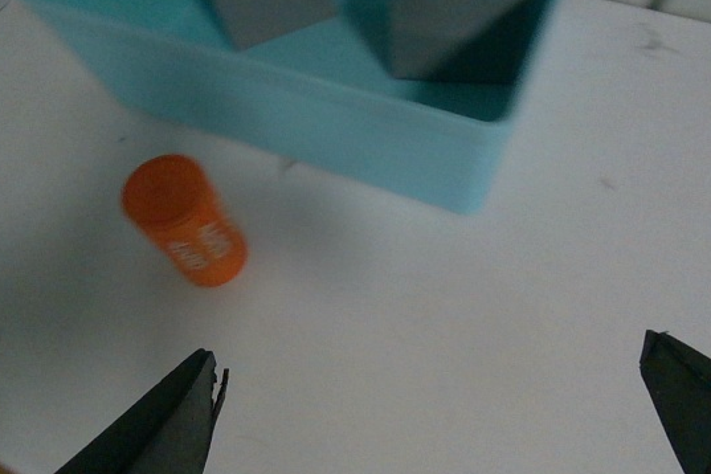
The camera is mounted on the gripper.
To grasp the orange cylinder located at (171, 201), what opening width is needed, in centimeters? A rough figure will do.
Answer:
4 centimeters
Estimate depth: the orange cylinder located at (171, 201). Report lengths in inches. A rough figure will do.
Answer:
11 inches
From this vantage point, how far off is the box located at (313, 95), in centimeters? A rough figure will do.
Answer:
28 centimeters
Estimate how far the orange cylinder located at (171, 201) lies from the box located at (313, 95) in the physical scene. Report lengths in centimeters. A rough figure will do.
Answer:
9 centimeters
